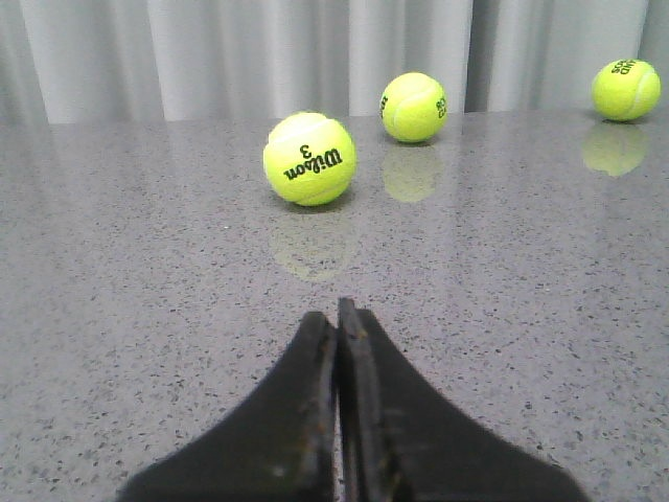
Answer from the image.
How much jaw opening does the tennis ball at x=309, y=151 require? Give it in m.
0.065 m
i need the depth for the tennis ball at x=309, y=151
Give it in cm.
34.6 cm
